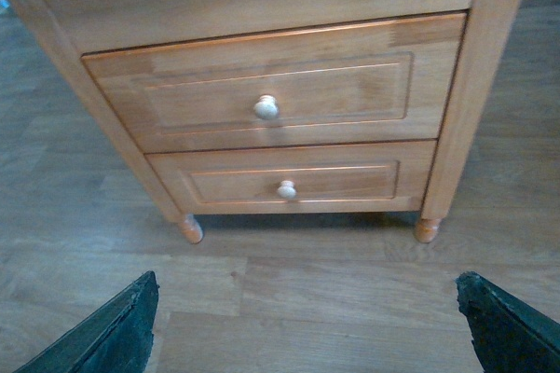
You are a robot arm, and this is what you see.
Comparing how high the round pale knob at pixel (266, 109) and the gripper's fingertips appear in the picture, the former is higher.
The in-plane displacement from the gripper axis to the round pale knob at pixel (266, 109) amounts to 0.6 inches left and 1.8 inches down.
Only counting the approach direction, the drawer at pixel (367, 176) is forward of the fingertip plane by 14.2 inches.
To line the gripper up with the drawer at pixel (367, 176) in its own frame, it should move 4.6 inches right and 6.0 inches down.
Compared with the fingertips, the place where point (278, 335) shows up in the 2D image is lower.
